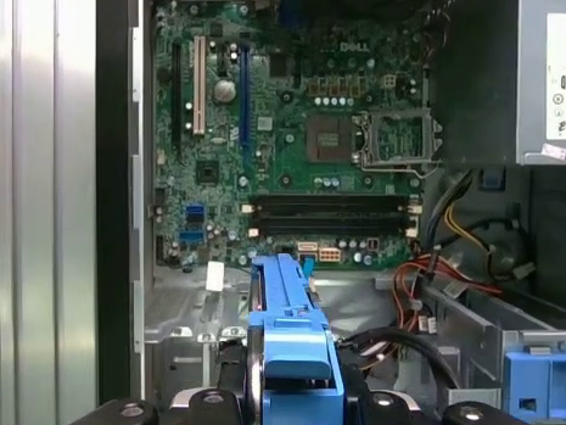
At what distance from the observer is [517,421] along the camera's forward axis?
107 millimetres

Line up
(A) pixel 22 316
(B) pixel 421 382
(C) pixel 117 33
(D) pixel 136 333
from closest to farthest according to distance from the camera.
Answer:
1. (C) pixel 117 33
2. (D) pixel 136 333
3. (B) pixel 421 382
4. (A) pixel 22 316

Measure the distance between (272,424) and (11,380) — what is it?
1.426ft

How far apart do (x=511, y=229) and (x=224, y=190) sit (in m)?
0.270

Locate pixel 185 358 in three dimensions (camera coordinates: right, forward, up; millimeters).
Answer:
(-93, 459, -139)

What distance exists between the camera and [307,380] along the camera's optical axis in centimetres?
12.8

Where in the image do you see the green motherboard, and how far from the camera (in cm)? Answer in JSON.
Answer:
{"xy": [286, 138], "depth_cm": 43.2}

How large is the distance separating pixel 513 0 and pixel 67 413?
50.7 centimetres

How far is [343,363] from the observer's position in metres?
0.143

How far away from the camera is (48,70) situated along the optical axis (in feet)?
1.410

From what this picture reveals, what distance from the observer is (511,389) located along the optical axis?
0.308 meters

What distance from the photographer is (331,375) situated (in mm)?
126

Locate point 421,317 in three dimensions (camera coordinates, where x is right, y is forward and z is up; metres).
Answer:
(0.119, 0.428, -0.090)

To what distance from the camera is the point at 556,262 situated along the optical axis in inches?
16.88

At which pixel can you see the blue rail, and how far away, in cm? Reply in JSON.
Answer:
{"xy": [289, 356], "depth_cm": 12.5}

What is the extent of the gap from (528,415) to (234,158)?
28.9 centimetres

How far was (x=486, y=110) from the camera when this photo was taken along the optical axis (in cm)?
34.4

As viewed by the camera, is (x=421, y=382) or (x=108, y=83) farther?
(x=421, y=382)

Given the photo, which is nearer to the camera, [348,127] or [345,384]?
[345,384]
